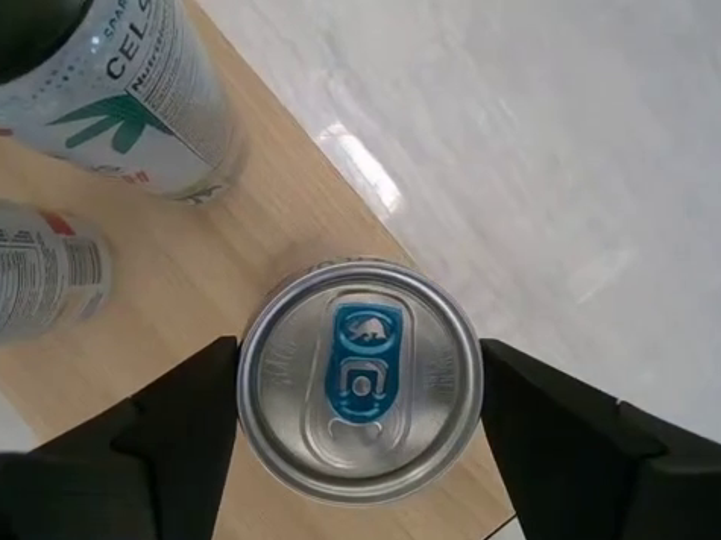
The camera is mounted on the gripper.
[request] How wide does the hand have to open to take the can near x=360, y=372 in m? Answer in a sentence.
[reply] To fit around the can near x=360, y=372, the fingers should spread 0.049 m.
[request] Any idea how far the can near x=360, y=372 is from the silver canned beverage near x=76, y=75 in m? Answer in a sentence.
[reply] The distance from the can near x=360, y=372 to the silver canned beverage near x=76, y=75 is 0.077 m.
